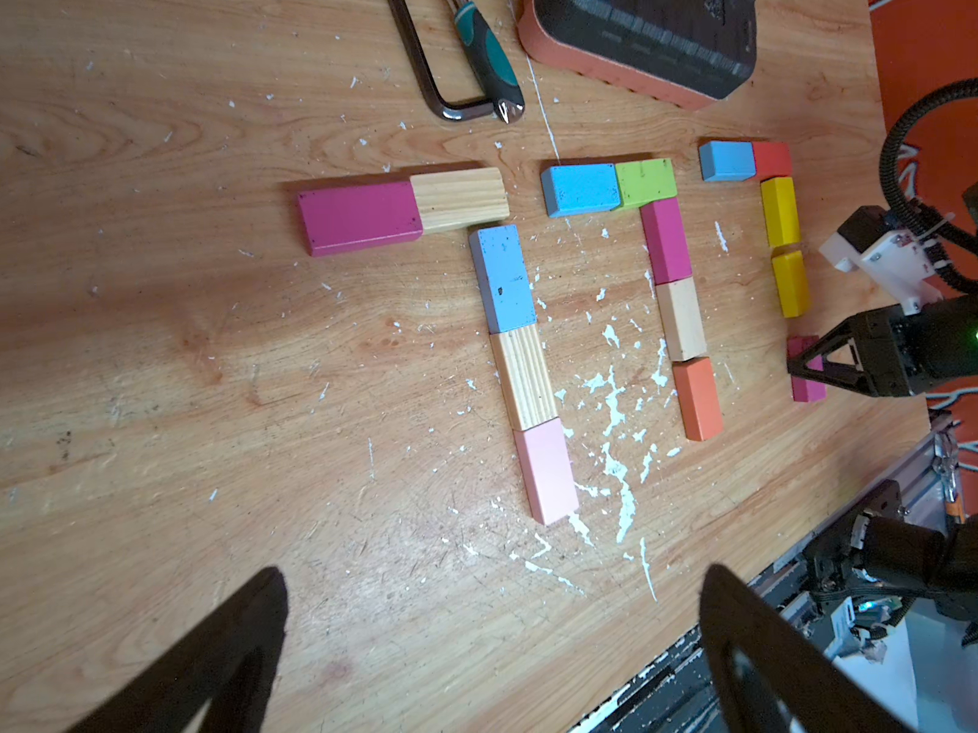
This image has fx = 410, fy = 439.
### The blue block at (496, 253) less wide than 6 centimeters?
yes

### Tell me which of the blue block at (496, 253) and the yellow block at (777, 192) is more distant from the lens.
yellow block

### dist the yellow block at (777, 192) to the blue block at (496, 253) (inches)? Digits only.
12.6

